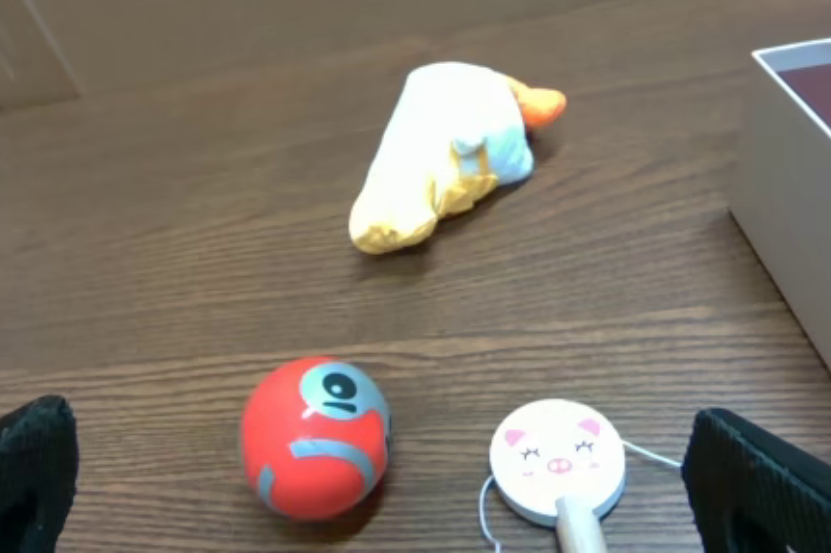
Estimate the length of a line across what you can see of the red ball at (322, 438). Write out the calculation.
True span ~ 5.4 cm
Endpoints: (241, 438), (388, 438)
Apparent span = 388 - 241 = 147 px
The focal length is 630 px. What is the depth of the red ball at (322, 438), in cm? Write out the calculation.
Distance from the camera = focal length * true span / apparent span = 630 * 5.4 / 147 = 23.1 cm
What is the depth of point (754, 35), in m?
0.47
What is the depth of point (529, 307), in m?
0.31
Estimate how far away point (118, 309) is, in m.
0.38
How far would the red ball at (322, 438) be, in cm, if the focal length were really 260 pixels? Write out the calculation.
Distance from the camera = focal length * true span / apparent span = 260 * 5.4 / 147 = 9.6 cm
